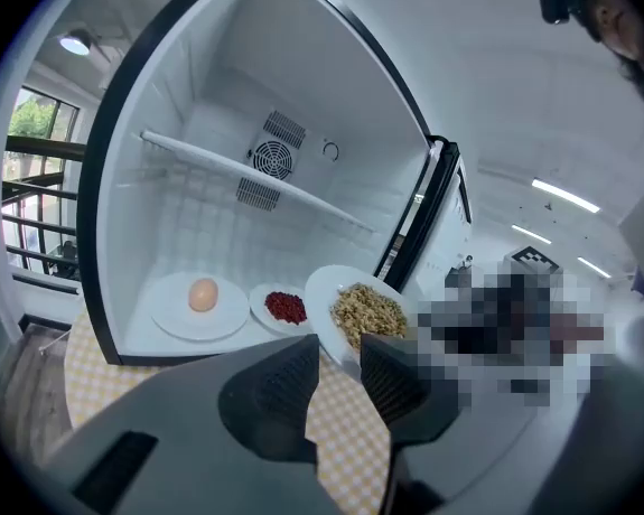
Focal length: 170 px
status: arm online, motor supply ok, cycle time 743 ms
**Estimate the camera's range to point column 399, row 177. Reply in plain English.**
That's 29.3 cm.

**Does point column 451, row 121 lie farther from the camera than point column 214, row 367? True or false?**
true

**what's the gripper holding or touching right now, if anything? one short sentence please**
it's gripping the edge of a white plate with a pile of light brown, nut-like bits on it.

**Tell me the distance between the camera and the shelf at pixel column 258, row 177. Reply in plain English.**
About 16.6 cm.

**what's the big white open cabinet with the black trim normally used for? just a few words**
keeping food cold

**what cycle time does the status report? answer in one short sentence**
the cycle time is 743 ms.

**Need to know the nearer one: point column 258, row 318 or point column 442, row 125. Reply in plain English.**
Closer: point column 258, row 318

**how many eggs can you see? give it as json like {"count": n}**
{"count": 1}

